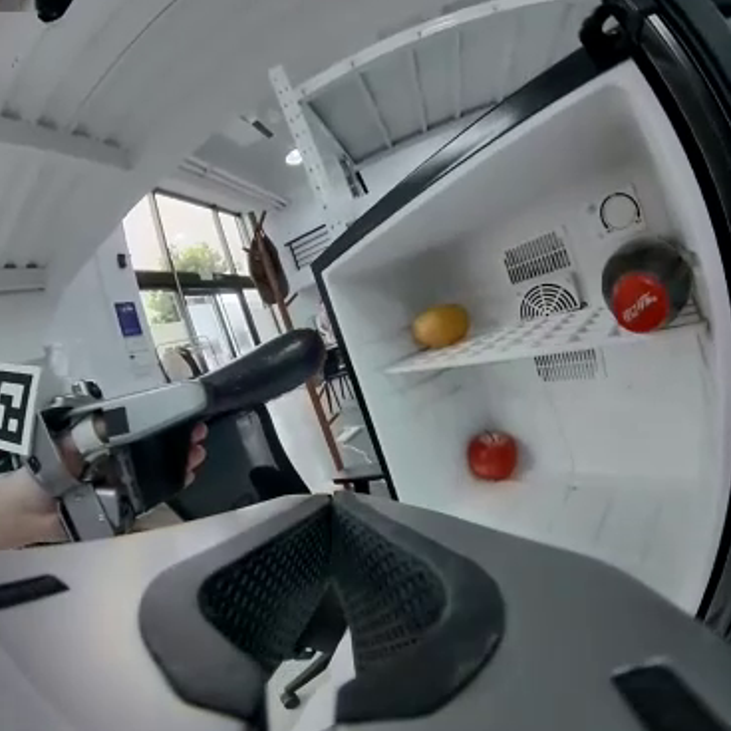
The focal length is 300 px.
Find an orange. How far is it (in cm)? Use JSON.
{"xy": [441, 326], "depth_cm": 39.8}
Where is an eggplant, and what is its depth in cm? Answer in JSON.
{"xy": [243, 378], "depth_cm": 21.4}
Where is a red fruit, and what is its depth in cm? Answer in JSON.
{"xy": [491, 457], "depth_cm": 42.5}
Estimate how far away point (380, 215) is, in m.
0.284
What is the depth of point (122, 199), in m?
1.859
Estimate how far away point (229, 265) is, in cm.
549.5
